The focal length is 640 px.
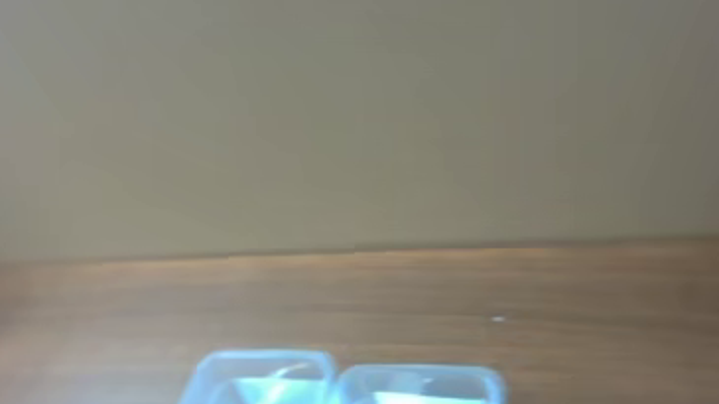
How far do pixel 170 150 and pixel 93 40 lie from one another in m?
0.14

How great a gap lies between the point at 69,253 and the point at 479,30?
0.68 metres

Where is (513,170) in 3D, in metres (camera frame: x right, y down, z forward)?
(0.153, -0.031, 0.644)

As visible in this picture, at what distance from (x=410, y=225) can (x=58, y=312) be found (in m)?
0.49

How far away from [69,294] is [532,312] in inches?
24.35

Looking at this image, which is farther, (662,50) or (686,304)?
(686,304)

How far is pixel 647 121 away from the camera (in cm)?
57.4

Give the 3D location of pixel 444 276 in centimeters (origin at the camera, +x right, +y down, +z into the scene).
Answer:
(9.2, 8.2, 70.1)

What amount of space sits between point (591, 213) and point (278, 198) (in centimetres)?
34.4

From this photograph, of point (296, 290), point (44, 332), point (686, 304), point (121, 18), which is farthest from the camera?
point (44, 332)

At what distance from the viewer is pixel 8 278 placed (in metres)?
0.94

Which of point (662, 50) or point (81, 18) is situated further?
point (81, 18)

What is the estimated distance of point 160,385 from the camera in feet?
2.25

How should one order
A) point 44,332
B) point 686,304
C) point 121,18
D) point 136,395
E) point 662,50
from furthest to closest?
point 44,332, point 136,395, point 121,18, point 686,304, point 662,50

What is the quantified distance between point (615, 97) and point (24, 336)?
76.2 centimetres

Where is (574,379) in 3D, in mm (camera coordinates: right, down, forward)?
(188, 156, 559)

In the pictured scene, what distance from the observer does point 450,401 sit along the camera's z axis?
19.57 inches

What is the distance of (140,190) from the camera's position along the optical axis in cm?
79.0

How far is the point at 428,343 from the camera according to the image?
633 mm

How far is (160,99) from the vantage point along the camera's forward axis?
0.69 m

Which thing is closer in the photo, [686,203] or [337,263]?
[686,203]

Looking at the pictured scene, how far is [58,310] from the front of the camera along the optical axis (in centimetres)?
84.7

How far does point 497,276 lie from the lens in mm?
679
